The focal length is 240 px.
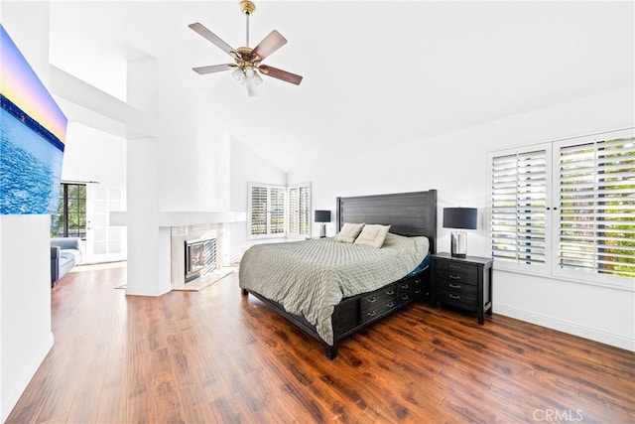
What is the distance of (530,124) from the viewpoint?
2.86 metres

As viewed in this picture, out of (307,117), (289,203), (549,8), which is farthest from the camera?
(289,203)

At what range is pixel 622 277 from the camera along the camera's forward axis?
232 cm

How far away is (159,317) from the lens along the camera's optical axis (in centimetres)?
296

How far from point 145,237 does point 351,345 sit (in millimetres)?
3367

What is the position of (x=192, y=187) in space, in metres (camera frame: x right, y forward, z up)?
(-2.30, 4.46, 0.46)

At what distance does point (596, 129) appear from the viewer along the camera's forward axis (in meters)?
2.45

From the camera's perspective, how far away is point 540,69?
231cm

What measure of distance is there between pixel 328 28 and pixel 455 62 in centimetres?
135

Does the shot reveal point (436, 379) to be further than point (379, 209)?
No

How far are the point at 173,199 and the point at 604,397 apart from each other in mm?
5178

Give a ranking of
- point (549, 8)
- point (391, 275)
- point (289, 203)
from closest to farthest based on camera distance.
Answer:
point (549, 8), point (391, 275), point (289, 203)

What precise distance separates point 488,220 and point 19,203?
171 inches

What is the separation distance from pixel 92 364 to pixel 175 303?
1.39 m

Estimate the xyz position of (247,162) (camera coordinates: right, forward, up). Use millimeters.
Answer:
(-1797, 6203, 1275)

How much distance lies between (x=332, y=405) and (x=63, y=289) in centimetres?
477

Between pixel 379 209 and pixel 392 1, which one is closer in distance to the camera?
pixel 392 1

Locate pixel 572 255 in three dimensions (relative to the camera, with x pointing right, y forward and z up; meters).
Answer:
(2.73, 2.58, -0.47)

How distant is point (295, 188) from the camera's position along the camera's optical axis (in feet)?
21.8

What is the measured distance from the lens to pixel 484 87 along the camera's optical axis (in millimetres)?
2670

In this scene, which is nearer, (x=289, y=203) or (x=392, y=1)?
(x=392, y=1)

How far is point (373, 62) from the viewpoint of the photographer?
2.73 metres

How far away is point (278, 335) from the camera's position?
253 cm
